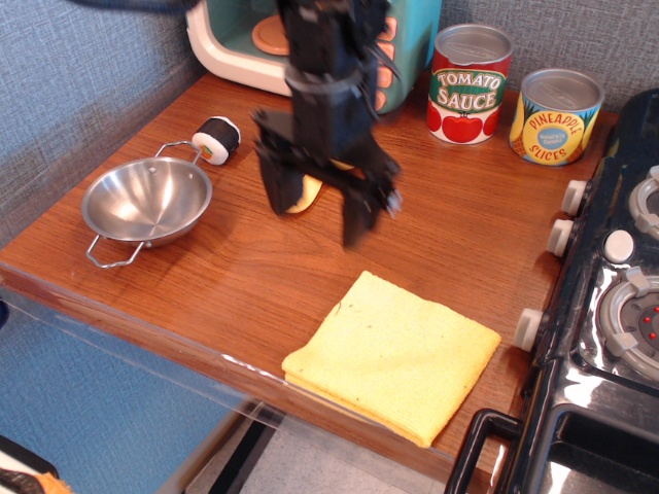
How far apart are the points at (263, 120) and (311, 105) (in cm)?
4.9
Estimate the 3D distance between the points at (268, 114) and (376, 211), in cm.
8.7
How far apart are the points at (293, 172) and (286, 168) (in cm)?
1.0
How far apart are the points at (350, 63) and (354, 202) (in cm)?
7.5
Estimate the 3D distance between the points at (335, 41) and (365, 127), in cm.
7.1
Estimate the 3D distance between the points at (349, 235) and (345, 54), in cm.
10.7
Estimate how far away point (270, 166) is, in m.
0.376
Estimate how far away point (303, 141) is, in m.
0.350
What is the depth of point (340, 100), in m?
0.325
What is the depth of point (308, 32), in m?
0.301
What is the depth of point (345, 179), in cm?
35.8
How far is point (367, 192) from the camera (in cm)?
34.4
